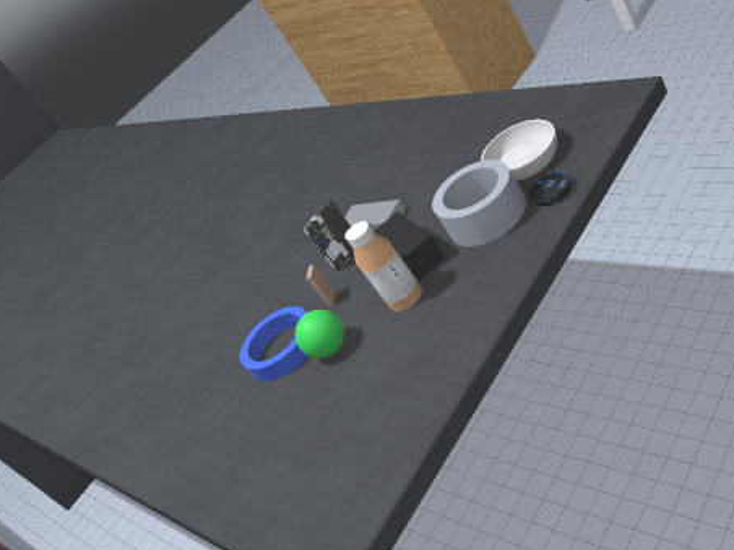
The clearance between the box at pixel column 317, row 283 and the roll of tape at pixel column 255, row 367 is 0.026 m.
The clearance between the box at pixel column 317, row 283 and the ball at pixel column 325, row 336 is 0.053 m.
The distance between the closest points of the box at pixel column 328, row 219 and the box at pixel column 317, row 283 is 0.042 m.
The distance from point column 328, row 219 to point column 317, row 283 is 0.097 m.
